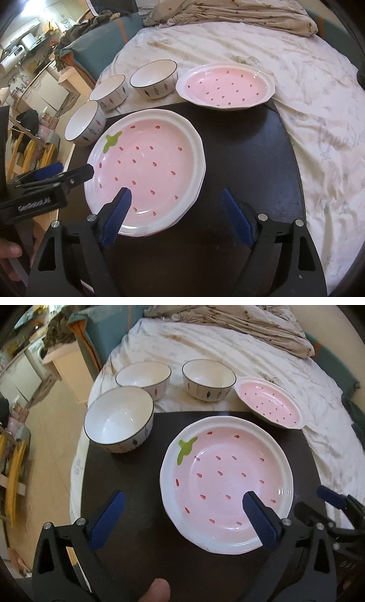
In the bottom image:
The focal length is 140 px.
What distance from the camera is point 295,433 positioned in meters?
0.257

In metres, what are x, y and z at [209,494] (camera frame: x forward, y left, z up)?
(0.181, -0.035, -0.056)

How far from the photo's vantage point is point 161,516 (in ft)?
0.591

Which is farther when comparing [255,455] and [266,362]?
[266,362]

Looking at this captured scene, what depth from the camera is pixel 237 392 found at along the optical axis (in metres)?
0.267

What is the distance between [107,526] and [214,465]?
0.162 m

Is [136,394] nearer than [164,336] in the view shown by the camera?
Yes

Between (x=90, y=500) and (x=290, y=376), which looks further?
(x=290, y=376)

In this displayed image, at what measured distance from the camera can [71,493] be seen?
188mm

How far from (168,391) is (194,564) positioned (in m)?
0.324

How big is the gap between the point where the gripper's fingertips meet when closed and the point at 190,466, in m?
0.064

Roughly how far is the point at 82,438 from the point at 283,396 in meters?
0.514

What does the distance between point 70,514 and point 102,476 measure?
0.346 ft

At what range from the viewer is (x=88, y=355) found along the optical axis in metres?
0.281

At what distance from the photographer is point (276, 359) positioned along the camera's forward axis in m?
0.409

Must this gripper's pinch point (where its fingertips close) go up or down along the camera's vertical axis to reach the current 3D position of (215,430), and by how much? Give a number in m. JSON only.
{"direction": "up", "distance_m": 0.067}

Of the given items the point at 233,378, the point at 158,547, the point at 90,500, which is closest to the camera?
the point at 158,547

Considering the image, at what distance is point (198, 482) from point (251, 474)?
0.086 meters

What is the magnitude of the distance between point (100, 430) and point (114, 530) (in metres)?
0.158

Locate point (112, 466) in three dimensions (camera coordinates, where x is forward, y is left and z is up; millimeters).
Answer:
(208, 117, -25)

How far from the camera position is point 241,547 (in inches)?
4.90

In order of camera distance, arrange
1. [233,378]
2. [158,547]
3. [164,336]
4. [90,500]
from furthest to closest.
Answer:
[164,336], [233,378], [90,500], [158,547]

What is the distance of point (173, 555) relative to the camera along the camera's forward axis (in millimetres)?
155

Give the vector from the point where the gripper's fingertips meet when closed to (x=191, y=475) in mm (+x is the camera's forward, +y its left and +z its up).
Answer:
(58, -11, 2)

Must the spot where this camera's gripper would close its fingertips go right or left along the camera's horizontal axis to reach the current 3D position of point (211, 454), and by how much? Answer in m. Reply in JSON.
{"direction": "right", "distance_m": 0.042}

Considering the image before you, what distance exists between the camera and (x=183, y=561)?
15.2 cm

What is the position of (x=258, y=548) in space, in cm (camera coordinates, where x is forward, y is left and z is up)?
(15.7, -11.6, -15.0)
